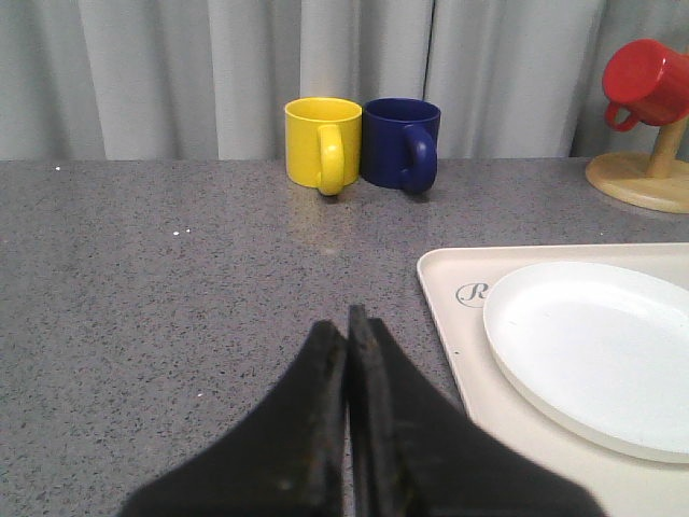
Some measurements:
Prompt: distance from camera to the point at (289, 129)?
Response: about 59 centimetres

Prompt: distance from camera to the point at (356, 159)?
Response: about 61 centimetres

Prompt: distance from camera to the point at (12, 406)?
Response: about 32 centimetres

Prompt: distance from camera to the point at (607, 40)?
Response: about 65 centimetres

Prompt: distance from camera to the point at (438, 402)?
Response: about 8 centimetres

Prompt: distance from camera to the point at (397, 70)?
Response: about 63 centimetres

